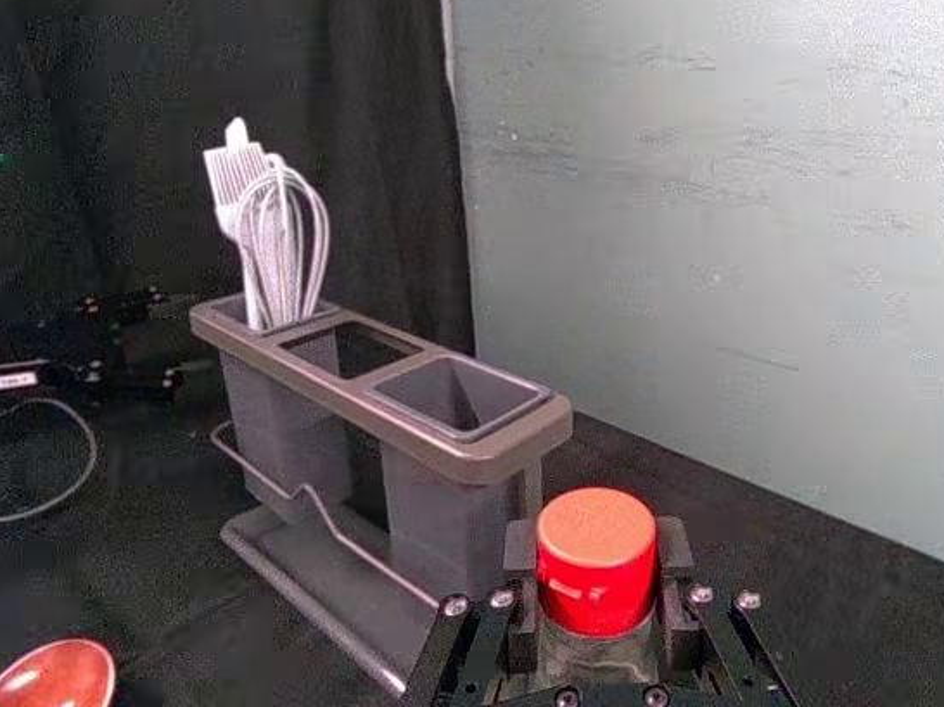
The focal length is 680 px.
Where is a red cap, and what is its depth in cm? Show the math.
Location: (595, 559)
Endpoints: (597, 488), (597, 640)
Apparent size = 640 - 488 = 152 px
Physical size ≈ 3.0 cm
Distance from the camera = focal length * physical size / apparent size = 680 * 3.0 / 152 = 13.4 cm
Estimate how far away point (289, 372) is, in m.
0.316
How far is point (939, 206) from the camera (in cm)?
63.7
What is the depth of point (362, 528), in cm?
43.0
